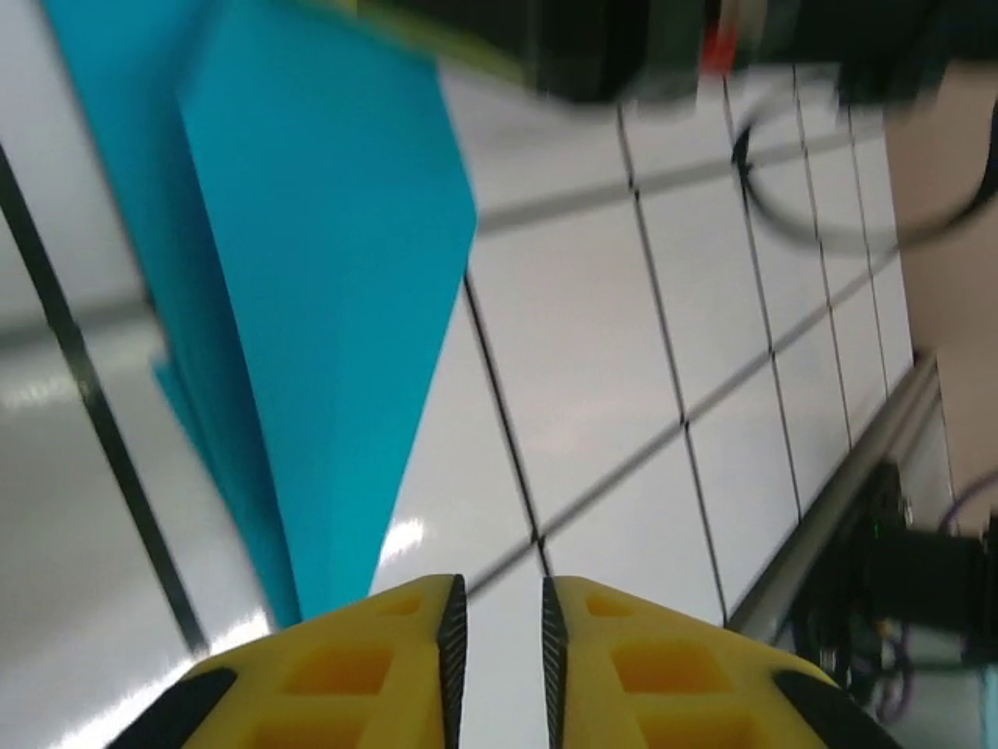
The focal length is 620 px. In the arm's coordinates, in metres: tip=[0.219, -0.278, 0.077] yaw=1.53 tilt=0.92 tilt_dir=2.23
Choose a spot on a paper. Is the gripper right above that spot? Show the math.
Paper: pixel (312, 281)
Spot straight below the gripper: (296, 544)
Gap right in the picture: about 0.003 m
Gap up in the picture: about 0.061 m
Picture right, in the arm's axes = (cos(yaw), sin(yaw)) = (cos(1.53), sin(1.53)) = (0.041, 0.999)
Picture up, in the arm's axes = (-sin(yaw), cos(yaw)) = (-0.999, 0.041)
Move = gap right * picture right + gap up * picture up = 0.003 * (0.041, 0.999) + 0.061 * (-0.999, 0.041) = (-0.061, 0.005) m
Target = tip + move = (0.219, -0.278) + (-0.061, 0.005) = (0.158, -0.273) m
Length of the move = sqrt((-0.061)^2 + 0.005^2) = 0.061 m
Lined up (within 0.02 m)? 0.061 >= 0.02, so no
